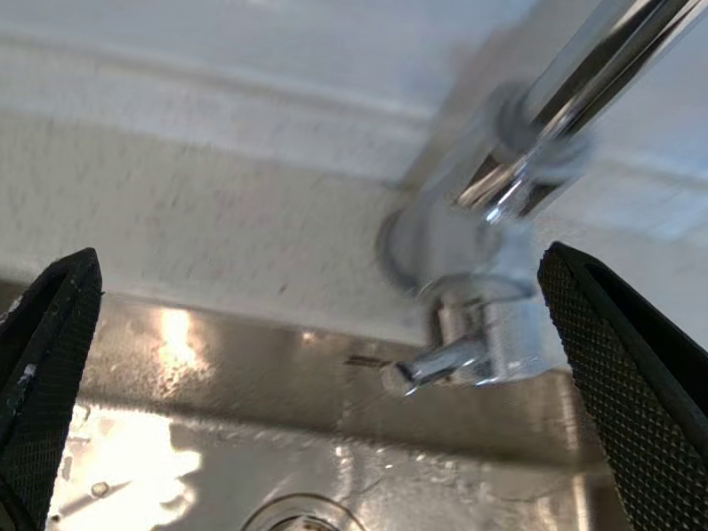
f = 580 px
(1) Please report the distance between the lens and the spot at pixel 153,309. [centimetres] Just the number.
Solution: 30.9
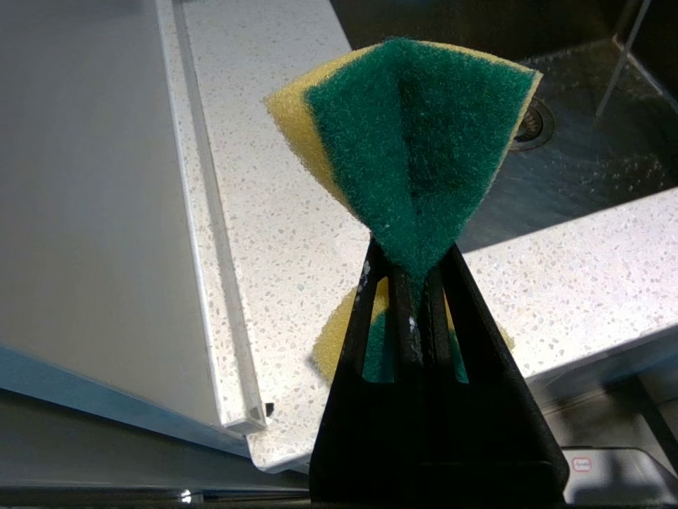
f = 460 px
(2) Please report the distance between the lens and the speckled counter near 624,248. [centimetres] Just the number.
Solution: 33.1
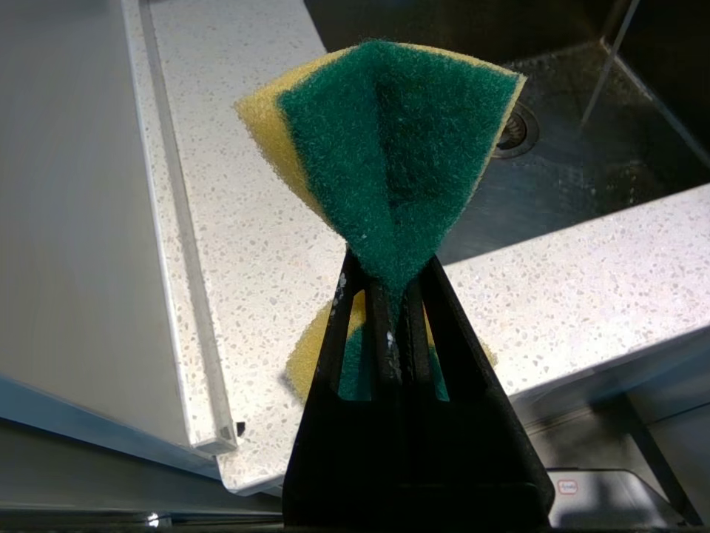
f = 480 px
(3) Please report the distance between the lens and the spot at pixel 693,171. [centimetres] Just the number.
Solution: 65.2
